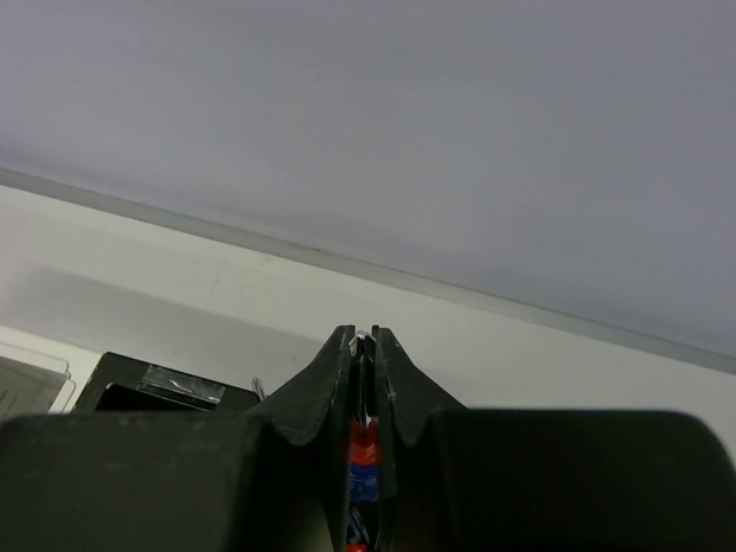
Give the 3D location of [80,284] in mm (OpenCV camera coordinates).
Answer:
(-256, 8, 408)

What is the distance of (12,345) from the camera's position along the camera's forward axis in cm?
25.1

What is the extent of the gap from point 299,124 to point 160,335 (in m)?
0.214

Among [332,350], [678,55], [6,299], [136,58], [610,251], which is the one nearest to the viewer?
[332,350]

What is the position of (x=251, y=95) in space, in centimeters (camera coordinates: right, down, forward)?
(-7.7, -12.0, 30.8)

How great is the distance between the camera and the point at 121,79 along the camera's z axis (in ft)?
1.059

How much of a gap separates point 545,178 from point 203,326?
0.297m

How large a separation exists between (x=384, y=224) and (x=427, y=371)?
13.1 centimetres

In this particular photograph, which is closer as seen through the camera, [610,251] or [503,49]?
[503,49]

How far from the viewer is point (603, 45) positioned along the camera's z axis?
0.229m

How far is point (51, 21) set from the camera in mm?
293

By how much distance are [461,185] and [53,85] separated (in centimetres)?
31.4

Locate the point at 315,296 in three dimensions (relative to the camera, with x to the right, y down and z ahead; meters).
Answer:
(-0.048, 0.019, 0.426)

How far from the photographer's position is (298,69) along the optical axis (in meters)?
0.283

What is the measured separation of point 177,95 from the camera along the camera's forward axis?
0.324 m

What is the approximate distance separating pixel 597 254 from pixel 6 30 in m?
0.455

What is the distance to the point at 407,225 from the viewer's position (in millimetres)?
396

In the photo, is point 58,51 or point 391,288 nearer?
point 58,51

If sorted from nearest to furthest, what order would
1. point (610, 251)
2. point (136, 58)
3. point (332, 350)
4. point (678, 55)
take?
1. point (332, 350)
2. point (678, 55)
3. point (136, 58)
4. point (610, 251)

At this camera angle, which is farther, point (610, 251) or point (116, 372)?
point (610, 251)

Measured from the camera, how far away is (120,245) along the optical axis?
43.1 centimetres

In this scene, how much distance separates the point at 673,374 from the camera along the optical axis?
0.423 metres

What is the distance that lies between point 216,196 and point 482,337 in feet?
0.899
